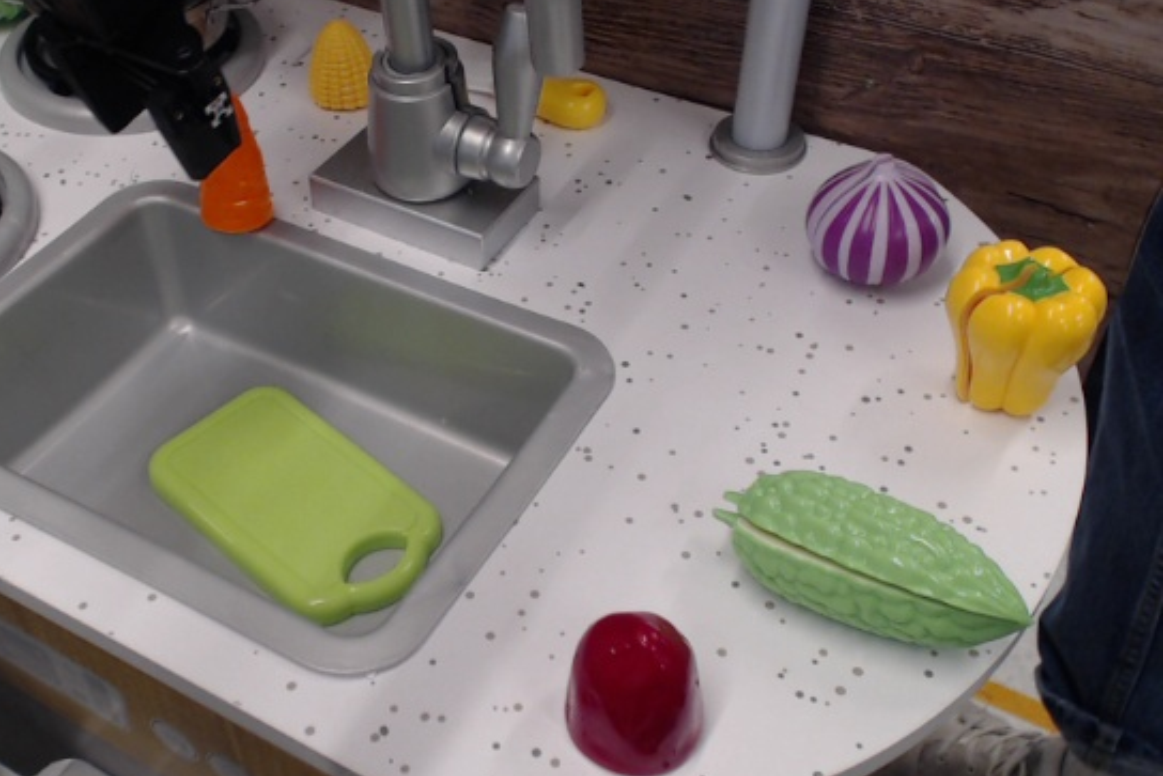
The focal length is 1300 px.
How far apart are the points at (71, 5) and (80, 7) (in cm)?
0.6
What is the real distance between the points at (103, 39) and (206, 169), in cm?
6.2
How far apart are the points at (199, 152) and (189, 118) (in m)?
0.018
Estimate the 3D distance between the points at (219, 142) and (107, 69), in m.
0.061
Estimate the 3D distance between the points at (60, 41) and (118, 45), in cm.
4.9
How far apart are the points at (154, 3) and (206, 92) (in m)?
0.040
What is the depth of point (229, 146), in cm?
52.1
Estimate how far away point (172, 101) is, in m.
0.474
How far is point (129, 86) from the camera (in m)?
0.543
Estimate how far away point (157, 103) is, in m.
0.479
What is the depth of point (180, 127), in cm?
48.4
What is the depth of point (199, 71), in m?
0.467
